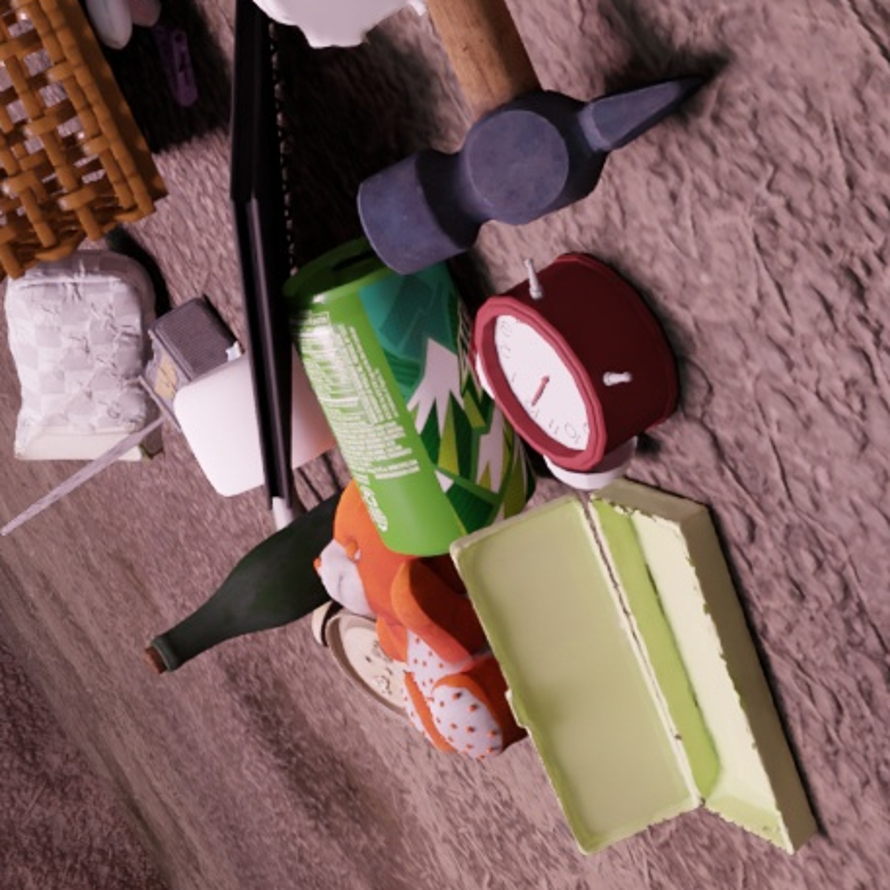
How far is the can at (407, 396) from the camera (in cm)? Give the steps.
Edges: (344, 243), (468, 534)
True span ≈ 15.3 cm
Span in the image = sqrt((468 - 344)^2 + (534 - 243)^2) = 316 px
Focal length ≈ 1790 px
Distance = focal length * true span / span in the image = 1790 * 15.3 / 316 = 86.7 cm
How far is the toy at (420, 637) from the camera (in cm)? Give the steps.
Edges: (334, 515), (525, 737)
True span ≈ 16.0 cm
Span in the image = sqrt((525 - 334)^2 + (737 - 515)^2) = 293 px
Distance = focal length * true span / span in the image = 1790 * 16.0 / 293 = 97.7 cm
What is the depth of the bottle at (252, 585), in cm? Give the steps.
Edges: (145, 656), (333, 525)
True span ≈ 13.9 cm
Span in the image = sqrt((333 - 145)^2 + (656 - 525)^2) = 229 px
Distance = focal length * true span / span in the image = 1790 * 13.9 / 229 = 108.7 cm
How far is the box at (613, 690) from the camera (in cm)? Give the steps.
Edges: (643, 483), (764, 840)
True span ≈ 17.6 cm
Span in the image = sqrt((764 - 643)^2 + (840 - 483)^2) = 377 px
Distance = focal length * true span / span in the image = 1790 * 17.6 / 377 = 83.6 cm
